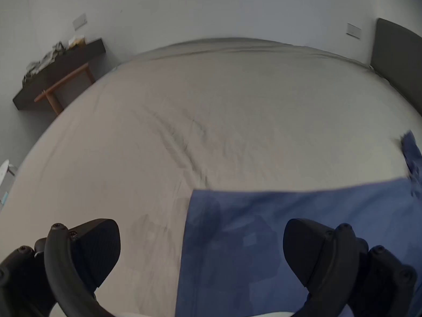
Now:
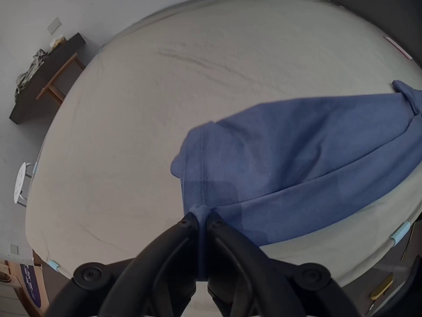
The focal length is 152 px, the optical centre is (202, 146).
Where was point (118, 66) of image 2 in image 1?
[106, 121]
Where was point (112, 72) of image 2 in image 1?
[96, 128]
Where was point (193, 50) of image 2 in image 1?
[217, 164]
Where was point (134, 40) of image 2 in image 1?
[147, 76]
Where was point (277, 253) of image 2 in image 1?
out of view
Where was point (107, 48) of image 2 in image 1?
[119, 71]
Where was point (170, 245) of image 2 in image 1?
on the gripper
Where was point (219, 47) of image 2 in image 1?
[264, 180]
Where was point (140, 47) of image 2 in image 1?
[145, 97]
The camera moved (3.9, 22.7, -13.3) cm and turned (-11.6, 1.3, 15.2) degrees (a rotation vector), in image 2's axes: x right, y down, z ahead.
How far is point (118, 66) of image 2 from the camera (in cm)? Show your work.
Match in image 1: (106, 121)
Lens distortion: too large to triangulate
Depth ≈ 44.5 cm
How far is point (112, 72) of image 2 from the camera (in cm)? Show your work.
Match in image 1: (96, 128)
Lens distortion: too large to triangulate
Depth ≈ 43.5 cm
